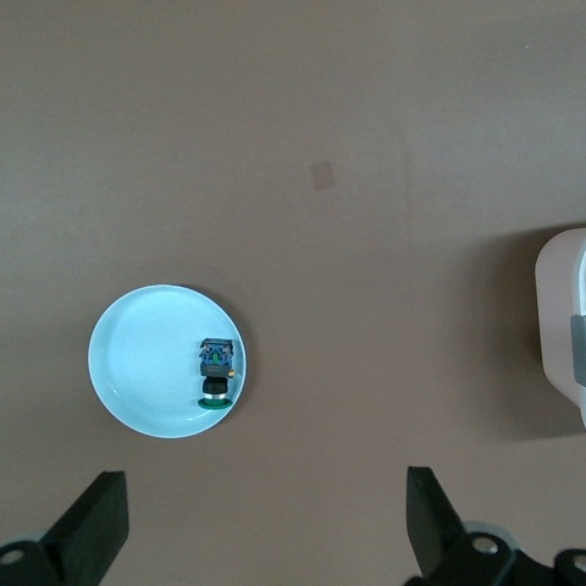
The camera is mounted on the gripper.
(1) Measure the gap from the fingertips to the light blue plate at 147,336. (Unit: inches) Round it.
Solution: 17
